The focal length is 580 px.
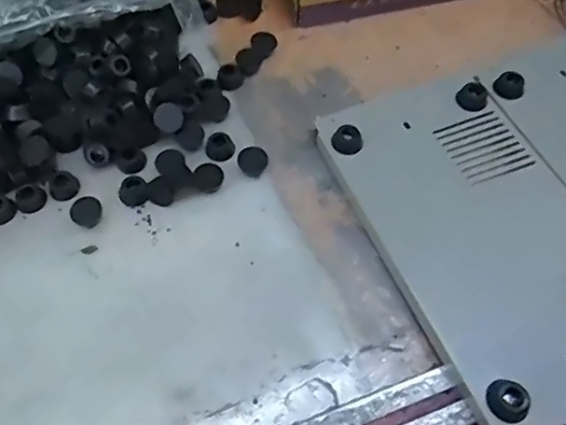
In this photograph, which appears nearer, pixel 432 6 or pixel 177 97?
pixel 177 97

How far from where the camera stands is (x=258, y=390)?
1.313 ft

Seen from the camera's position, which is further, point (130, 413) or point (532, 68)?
point (532, 68)

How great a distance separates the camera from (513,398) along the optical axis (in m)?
0.383

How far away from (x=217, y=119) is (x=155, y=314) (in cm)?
17.7

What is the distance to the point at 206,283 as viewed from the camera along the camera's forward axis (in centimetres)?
43.3

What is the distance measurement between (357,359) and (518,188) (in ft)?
0.622

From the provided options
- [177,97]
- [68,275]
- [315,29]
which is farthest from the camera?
[315,29]

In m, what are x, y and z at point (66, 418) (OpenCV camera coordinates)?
(-0.146, 0.138, 0.385)

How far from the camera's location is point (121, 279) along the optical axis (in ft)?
1.415

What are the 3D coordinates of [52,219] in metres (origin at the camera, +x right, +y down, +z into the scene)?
(-0.186, 0.006, 0.450)

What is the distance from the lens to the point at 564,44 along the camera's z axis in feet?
1.795

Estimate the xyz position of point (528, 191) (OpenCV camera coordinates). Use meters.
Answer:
(0.190, -0.017, 0.471)

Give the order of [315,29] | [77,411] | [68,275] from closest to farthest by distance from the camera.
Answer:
1. [77,411]
2. [68,275]
3. [315,29]

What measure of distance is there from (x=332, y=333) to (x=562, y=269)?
7.79 inches

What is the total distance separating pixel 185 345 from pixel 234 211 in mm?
111

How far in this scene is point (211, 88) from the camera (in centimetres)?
50.0

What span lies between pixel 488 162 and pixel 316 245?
15.7 centimetres

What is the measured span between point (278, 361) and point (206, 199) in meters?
0.137

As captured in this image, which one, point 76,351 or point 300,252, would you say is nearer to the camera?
point 76,351

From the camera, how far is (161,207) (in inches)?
17.89

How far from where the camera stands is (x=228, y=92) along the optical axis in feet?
1.672

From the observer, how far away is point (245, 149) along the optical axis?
47.4 cm
